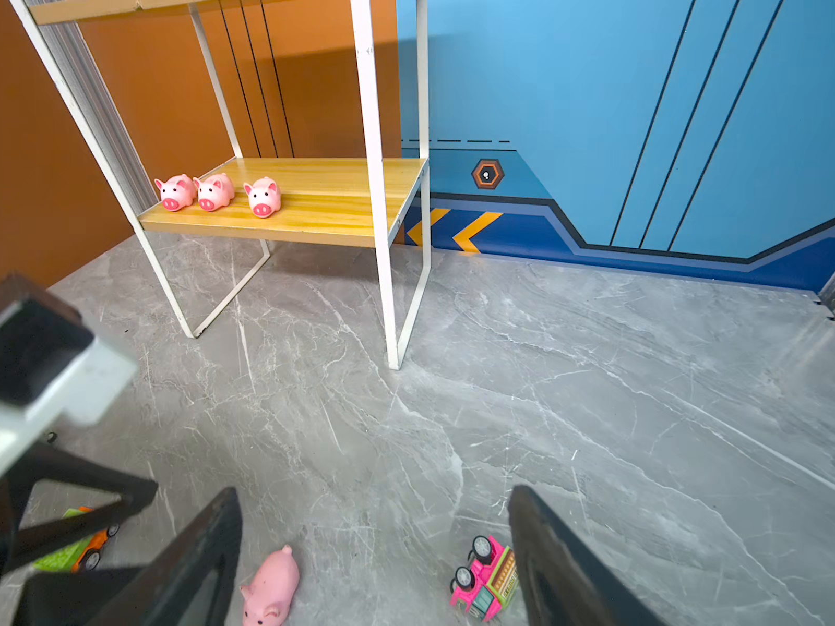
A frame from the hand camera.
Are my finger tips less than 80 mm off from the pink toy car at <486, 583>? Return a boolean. false
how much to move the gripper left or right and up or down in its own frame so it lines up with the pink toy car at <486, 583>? right 76 mm, down 172 mm
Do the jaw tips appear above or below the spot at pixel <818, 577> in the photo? above
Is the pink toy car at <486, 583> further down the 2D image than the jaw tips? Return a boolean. true
